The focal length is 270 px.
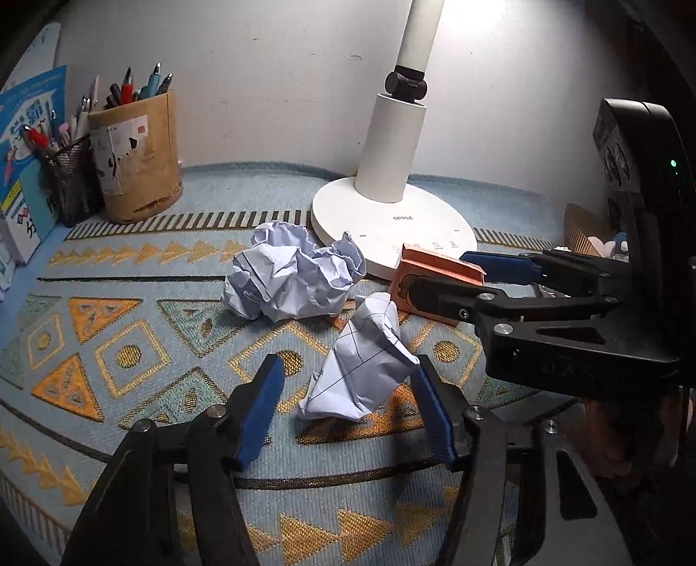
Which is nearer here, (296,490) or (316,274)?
(296,490)

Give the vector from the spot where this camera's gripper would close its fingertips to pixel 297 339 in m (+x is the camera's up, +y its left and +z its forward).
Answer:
(0.007, 0.027, 0.020)

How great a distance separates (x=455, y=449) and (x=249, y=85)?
323mm

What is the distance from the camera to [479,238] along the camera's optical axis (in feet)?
0.871

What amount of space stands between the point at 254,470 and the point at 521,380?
11.7 cm

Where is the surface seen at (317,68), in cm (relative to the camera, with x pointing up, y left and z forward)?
(22.7, 2.8, 20.3)

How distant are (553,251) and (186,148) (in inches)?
14.61

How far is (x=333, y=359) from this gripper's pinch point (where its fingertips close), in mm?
25

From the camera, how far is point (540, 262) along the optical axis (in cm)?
13.5

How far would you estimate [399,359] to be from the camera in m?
0.094

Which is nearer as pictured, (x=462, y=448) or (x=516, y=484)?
(x=462, y=448)

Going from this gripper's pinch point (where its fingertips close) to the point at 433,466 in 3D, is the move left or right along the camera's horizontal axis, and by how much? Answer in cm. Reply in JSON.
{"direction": "right", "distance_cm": 4.5}

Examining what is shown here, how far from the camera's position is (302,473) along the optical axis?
0.331 feet

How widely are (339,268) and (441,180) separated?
0.253 m

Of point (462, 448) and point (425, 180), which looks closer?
point (462, 448)

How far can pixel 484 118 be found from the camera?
252 millimetres

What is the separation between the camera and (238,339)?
0.144 meters

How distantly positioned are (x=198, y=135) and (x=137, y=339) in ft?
0.769

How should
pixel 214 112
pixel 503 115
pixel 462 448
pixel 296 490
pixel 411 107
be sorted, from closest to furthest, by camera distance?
pixel 462 448
pixel 296 490
pixel 411 107
pixel 214 112
pixel 503 115

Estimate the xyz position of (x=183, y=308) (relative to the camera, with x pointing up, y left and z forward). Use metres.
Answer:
(-0.011, 0.104, 0.149)

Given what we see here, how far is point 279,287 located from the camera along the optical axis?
0.131 metres

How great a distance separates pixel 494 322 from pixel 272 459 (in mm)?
113

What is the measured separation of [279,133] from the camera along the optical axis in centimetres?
25.2

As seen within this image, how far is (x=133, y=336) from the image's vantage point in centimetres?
12.7

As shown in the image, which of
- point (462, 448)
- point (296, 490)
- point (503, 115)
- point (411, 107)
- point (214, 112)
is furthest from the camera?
point (503, 115)

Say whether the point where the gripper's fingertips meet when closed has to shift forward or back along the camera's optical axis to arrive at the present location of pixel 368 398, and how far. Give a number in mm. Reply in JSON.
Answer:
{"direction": "back", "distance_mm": 31}

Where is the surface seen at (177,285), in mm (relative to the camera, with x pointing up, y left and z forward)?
(4, 117, 161)
